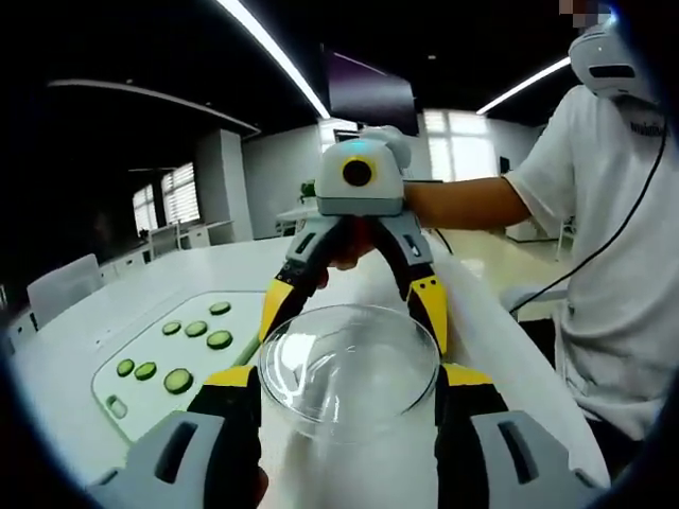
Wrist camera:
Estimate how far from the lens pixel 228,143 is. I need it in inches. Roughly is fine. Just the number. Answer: 141
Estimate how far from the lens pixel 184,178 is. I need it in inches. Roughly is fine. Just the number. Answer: 147
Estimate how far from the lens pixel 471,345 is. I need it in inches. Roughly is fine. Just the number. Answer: 7
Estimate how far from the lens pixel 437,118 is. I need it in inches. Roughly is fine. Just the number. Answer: 150
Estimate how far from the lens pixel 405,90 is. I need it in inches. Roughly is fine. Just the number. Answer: 36
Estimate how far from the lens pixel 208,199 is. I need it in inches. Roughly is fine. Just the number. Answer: 146
